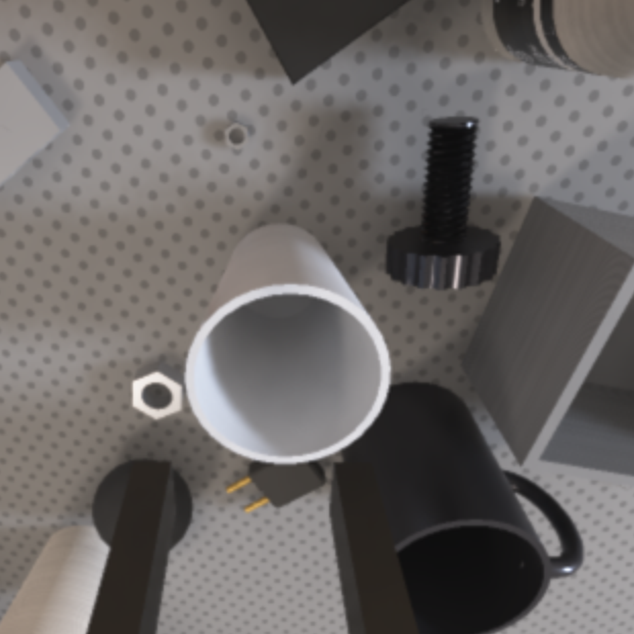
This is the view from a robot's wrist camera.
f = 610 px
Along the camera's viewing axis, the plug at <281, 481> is 34.2 cm out.
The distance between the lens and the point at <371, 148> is 28.9 cm.
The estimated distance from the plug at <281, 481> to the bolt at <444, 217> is 16.9 cm.
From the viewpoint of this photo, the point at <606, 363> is 34.1 cm away.
